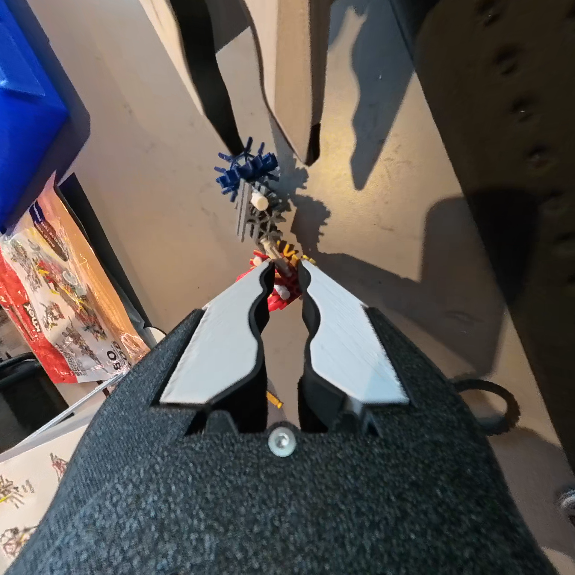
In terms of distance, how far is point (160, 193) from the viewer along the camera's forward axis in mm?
224

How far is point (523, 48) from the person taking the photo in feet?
0.333

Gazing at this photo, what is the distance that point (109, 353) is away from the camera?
34.3 centimetres

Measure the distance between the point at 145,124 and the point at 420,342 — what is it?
0.286 metres

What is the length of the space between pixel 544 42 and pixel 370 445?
16.7 cm

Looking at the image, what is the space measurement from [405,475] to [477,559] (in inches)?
0.50

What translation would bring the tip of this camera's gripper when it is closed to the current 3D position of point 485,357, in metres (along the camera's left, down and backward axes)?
(-0.136, 0.064, -0.015)

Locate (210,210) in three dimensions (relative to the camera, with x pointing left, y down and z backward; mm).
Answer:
(67, -67, -210)

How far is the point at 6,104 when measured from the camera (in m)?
0.192

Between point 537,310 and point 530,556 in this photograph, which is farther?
point 537,310

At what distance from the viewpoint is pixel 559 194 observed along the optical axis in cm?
11.2

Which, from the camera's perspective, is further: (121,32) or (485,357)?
(121,32)

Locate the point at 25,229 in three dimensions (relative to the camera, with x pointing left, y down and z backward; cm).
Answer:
(32.3, -7.1, -29.8)

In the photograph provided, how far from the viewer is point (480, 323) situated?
161 mm

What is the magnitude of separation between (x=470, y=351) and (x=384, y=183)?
5.15 inches

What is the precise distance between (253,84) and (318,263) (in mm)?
131

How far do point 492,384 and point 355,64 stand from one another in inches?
8.87

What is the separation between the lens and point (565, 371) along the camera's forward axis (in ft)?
0.437

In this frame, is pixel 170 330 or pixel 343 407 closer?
pixel 343 407

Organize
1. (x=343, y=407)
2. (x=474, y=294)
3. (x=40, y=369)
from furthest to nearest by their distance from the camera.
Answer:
(x=40, y=369)
(x=474, y=294)
(x=343, y=407)

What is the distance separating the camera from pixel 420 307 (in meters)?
0.172

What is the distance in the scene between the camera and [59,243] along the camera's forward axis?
0.910 ft

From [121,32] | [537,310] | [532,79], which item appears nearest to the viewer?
[532,79]

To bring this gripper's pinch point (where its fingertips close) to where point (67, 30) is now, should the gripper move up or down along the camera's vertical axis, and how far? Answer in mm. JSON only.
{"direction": "up", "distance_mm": 201}

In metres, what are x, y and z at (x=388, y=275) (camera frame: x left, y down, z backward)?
(-0.072, -0.009, -0.173)

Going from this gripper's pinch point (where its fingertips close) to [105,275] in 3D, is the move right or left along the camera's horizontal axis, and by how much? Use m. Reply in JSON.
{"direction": "left", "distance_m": 0.198}

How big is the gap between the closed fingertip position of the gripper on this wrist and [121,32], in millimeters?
226
